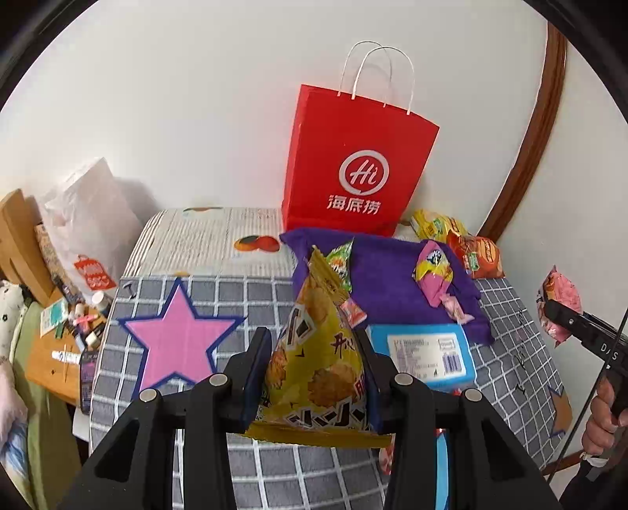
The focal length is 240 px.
> Can you tell me which is farther away, the yellow chip bag at (314, 353) or the purple cloth at (393, 275)?
the purple cloth
> Can you tell me which is farther away, the blue box at (424, 353) or the grid bed cover at (236, 294)?
the grid bed cover
> How far away from the viewer does the red paper bag at (357, 165) sit? No need to be exact.
about 35 centimetres
